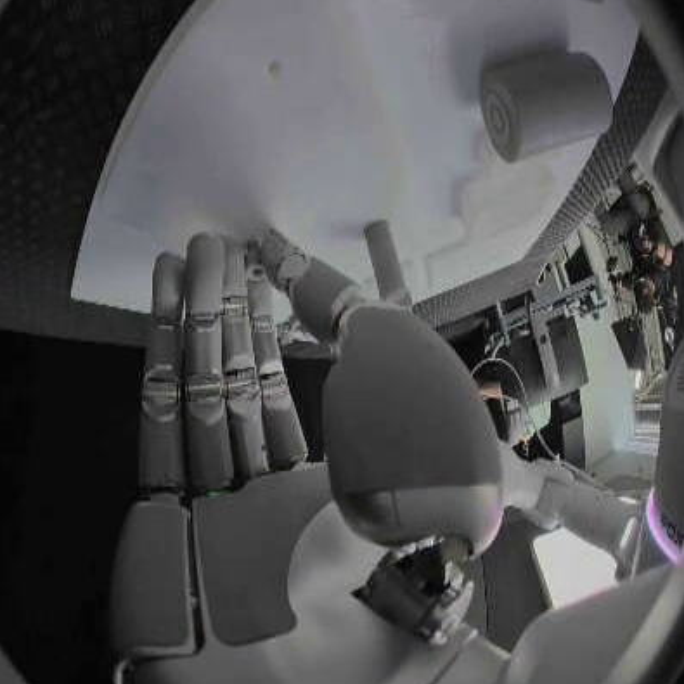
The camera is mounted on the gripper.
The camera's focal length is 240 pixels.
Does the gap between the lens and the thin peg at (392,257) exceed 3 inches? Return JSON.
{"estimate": true}
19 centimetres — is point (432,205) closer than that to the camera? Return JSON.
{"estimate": true}
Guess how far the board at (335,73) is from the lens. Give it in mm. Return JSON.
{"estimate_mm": 55}
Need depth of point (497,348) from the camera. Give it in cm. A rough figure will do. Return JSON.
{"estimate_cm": 113}
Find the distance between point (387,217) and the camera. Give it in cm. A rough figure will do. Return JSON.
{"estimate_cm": 14}
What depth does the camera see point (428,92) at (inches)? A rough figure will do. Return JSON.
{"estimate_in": 3}
